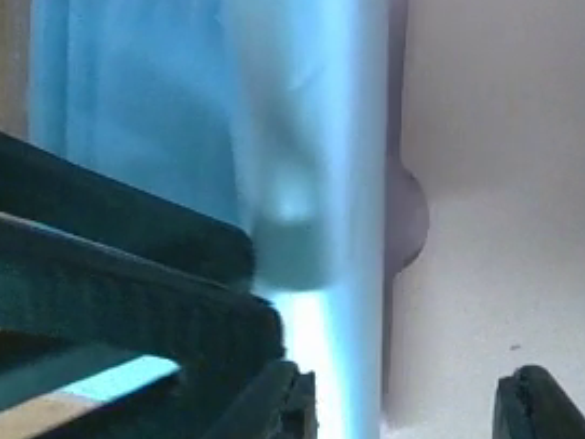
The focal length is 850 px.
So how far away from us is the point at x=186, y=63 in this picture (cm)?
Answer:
~18.9 cm.
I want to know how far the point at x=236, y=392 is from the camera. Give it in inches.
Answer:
~4.9 in.
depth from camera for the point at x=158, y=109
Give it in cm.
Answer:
~19.3 cm.
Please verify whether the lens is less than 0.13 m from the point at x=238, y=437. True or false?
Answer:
True.
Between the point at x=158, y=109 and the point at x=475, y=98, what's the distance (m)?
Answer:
~0.072 m.
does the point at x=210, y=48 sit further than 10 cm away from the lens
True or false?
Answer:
True.
